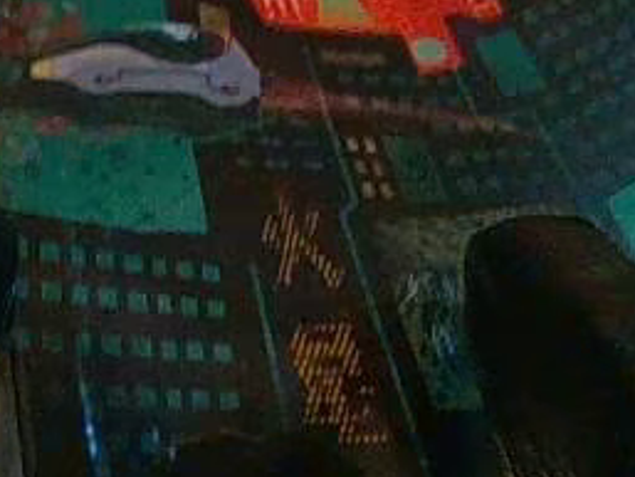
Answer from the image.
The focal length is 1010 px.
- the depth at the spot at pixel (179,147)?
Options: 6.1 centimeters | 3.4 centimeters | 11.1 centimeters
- 11.1 centimeters
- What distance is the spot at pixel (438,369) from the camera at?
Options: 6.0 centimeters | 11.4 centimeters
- 11.4 centimeters
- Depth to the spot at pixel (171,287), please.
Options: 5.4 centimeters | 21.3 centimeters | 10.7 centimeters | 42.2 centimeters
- 10.7 centimeters
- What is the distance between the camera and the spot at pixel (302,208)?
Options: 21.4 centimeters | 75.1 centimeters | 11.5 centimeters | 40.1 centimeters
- 11.5 centimeters
